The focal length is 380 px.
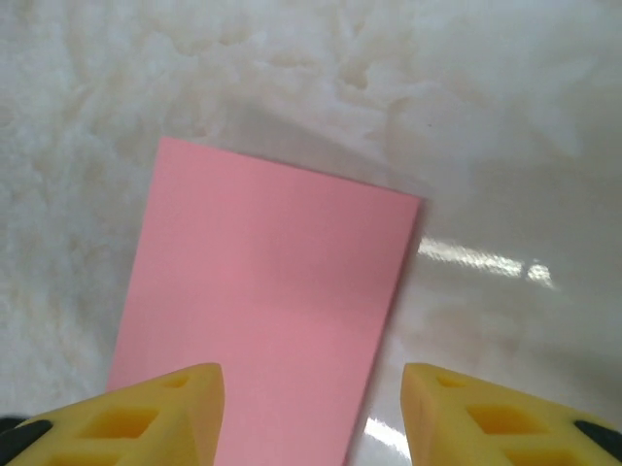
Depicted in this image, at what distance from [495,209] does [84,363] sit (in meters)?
0.261

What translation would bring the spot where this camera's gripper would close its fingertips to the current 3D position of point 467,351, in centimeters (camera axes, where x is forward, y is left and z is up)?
(2.1, -4.7, 0.1)

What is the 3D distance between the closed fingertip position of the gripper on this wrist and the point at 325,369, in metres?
0.050

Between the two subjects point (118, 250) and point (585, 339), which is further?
point (118, 250)

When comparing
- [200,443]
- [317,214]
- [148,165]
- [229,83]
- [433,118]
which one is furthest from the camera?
[148,165]

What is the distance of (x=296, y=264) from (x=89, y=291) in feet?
0.566

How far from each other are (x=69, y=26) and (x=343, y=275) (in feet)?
0.930

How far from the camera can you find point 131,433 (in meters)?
0.072

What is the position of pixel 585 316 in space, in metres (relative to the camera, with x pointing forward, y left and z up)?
(0.099, -0.072, -0.021)

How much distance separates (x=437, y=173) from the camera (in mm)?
122

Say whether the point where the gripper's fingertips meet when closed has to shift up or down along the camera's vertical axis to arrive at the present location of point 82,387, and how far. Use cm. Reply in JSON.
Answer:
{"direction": "down", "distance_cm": 6.4}

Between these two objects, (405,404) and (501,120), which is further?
(501,120)

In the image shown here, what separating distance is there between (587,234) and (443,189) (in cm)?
4.0

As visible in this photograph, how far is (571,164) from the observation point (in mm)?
101

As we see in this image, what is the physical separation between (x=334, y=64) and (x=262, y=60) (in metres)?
0.038

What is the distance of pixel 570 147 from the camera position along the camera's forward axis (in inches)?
4.00

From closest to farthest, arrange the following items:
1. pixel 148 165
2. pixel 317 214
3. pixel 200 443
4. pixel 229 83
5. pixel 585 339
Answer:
pixel 200 443 < pixel 585 339 < pixel 317 214 < pixel 229 83 < pixel 148 165

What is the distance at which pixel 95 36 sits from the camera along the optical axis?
0.250 meters

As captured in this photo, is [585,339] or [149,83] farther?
[149,83]

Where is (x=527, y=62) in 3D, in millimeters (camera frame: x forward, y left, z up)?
(108, -62, 50)

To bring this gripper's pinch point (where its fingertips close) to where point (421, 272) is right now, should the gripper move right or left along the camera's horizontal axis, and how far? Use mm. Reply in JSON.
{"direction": "right", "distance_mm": 35}

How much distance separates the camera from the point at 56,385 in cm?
27.0

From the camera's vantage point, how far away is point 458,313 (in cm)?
11.7

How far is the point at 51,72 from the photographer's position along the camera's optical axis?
288 millimetres

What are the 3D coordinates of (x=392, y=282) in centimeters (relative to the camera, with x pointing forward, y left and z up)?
(12.9, -2.7, -1.5)

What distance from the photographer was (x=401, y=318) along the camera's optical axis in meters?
0.127

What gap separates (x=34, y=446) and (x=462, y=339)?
0.106m
